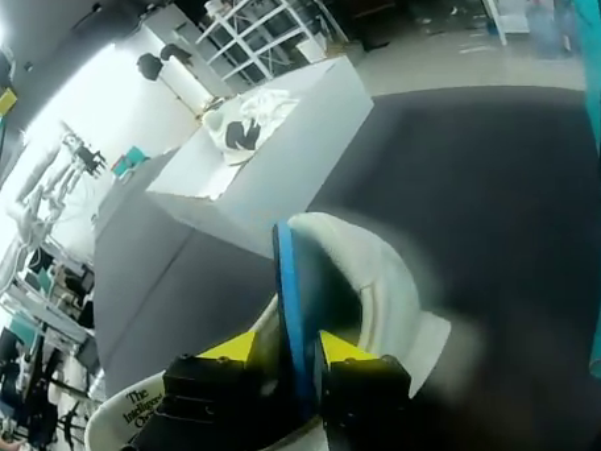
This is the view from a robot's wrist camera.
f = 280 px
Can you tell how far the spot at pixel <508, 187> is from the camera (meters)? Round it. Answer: 0.19
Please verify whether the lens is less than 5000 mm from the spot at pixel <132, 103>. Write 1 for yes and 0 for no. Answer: 1
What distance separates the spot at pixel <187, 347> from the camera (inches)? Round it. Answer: 12
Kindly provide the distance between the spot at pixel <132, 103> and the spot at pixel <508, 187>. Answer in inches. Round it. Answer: 192
